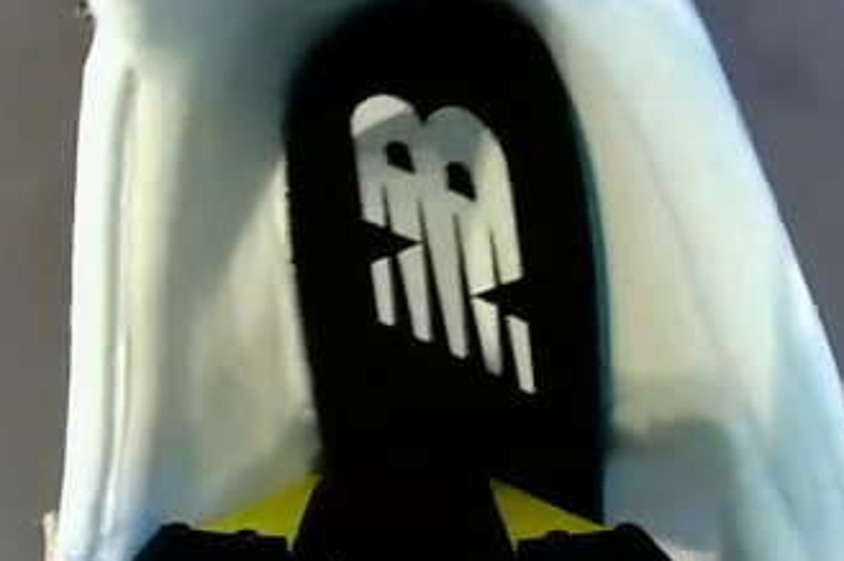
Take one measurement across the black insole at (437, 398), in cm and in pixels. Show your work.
Physical size: about 5.6 cm
Edges: (317, 410), (601, 383)
Apparent size = sqrt((601 - 317)^2 + (410 - 383)^2) = 285 px
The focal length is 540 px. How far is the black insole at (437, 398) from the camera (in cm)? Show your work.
Distance from the camera = focal length * physical size / apparent size = 540 * 5.6 / 285 = 10.6 cm
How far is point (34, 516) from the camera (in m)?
0.152
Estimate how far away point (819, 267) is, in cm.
13.1
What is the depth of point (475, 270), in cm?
10.0
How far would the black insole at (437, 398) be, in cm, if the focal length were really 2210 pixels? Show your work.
Distance from the camera = focal length * physical size / apparent size = 2210 * 5.6 / 285 = 43.4 cm
